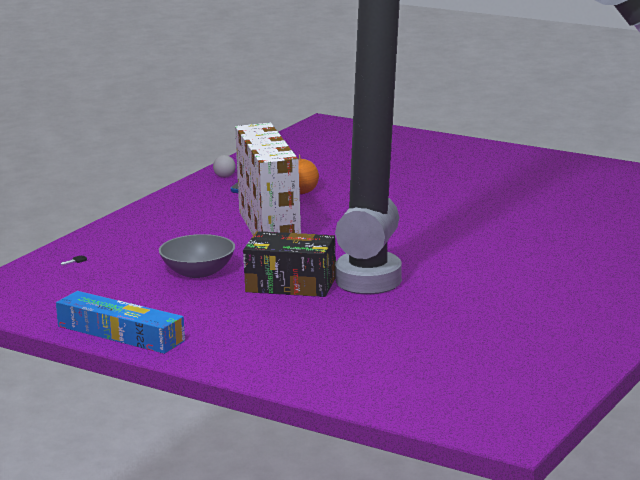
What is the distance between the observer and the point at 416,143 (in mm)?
3046

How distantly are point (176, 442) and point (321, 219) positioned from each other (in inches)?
43.90

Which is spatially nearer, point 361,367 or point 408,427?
point 408,427

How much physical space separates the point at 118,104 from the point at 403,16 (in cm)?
171.6

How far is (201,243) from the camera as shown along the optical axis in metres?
2.52

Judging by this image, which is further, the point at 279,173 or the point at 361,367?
the point at 279,173

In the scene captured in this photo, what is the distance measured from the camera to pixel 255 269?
238.6cm

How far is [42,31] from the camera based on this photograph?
7275 millimetres

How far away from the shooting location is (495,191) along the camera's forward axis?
2785 millimetres

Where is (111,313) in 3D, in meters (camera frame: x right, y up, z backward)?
(-0.287, -0.101, -2.249)

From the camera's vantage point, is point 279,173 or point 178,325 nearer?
point 178,325

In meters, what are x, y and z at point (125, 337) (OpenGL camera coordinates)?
(-0.267, -0.134, -2.241)

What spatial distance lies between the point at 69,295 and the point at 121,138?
3.49 metres

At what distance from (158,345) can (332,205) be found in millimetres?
616

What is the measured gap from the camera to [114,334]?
2.25 meters

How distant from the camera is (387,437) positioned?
78.39 inches

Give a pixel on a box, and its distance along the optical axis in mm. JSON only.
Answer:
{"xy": [267, 180], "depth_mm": 2501}

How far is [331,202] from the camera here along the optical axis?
9.045ft
